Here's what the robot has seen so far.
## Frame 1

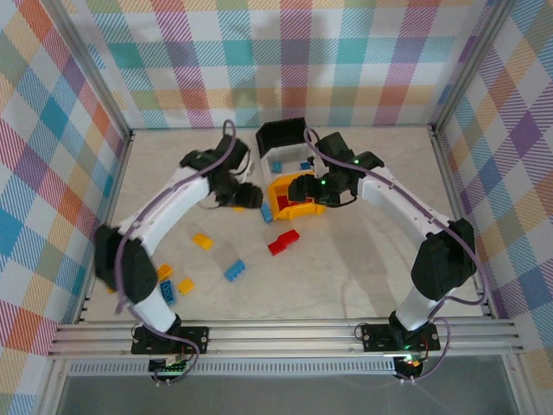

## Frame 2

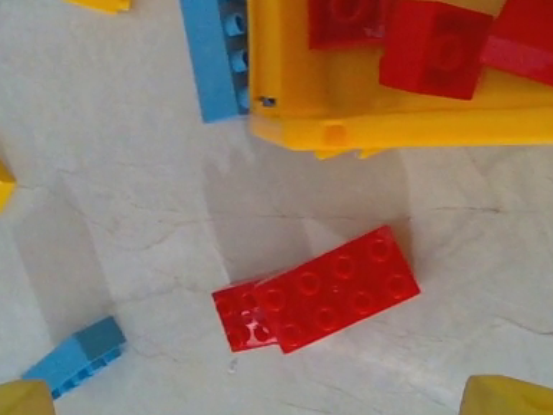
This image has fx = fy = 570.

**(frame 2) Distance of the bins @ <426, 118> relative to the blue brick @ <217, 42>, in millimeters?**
Approximately 113 millimeters.

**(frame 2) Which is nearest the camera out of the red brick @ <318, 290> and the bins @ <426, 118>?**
The bins.

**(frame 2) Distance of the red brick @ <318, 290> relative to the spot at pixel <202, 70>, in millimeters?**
Approximately 108 millimeters.

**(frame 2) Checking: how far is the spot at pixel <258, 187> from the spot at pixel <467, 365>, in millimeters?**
Approximately 125 millimeters.

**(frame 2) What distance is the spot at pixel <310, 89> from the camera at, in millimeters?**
Approximately 233 millimeters.

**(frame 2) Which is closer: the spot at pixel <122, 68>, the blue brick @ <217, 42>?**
The blue brick @ <217, 42>.

